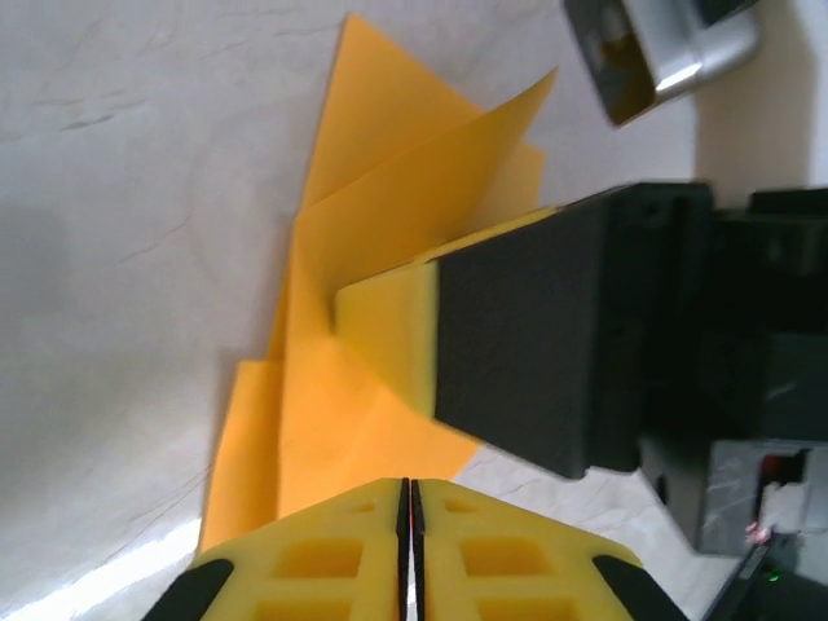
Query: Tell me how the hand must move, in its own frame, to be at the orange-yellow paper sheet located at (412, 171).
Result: Right 0.1 cm; up 4.3 cm; forward 8.8 cm
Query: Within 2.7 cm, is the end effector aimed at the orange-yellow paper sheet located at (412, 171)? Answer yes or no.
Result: No
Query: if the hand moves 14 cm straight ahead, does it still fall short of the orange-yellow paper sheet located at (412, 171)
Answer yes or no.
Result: No
